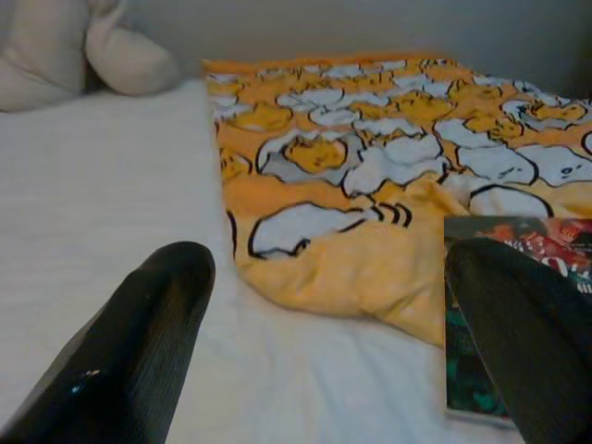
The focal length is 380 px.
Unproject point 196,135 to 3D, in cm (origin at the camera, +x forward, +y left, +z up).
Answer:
(70.3, 19.2, 16.3)

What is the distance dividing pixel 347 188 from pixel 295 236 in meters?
0.130

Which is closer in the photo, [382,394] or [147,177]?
[382,394]

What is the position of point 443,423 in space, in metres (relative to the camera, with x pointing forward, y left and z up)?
(0.252, -0.098, -0.136)

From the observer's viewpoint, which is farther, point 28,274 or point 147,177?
point 147,177

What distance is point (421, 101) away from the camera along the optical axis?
81.7 cm

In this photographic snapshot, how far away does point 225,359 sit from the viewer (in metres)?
0.300

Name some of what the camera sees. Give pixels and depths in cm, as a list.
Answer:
- book (550, 236): 34.3 cm

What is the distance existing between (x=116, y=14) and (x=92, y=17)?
53 mm

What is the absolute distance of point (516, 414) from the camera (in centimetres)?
7.5

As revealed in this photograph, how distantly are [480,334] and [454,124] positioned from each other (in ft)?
2.247

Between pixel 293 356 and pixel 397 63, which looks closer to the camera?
pixel 293 356

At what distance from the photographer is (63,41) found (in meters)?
0.861

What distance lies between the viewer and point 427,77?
0.966m

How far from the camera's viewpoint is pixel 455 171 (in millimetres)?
537

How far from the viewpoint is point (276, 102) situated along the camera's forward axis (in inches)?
32.63

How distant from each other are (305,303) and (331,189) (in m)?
0.211

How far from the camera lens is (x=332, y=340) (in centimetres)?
30.8
